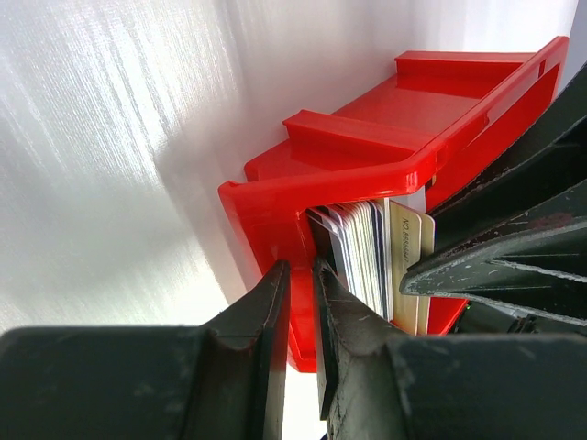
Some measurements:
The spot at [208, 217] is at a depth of 157 millimeters.
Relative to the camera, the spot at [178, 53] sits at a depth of 126 millimeters.
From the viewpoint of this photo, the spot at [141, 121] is 125 millimeters away.
